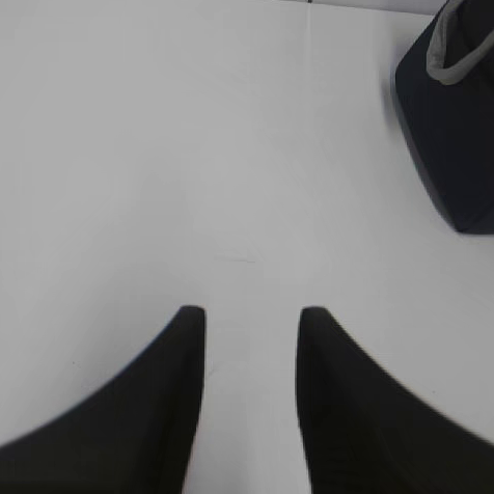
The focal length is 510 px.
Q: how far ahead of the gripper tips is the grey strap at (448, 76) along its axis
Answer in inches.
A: 15.4 inches
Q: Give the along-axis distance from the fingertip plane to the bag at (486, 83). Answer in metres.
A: 0.350 metres
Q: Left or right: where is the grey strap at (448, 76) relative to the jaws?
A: right
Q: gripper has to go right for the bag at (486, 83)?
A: yes
